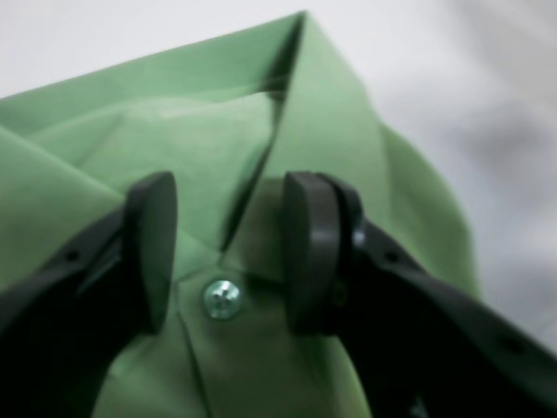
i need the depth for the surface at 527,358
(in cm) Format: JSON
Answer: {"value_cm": 5.9}
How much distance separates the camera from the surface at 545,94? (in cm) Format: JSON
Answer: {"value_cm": 18.3}
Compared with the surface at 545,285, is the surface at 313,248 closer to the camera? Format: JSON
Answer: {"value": true}
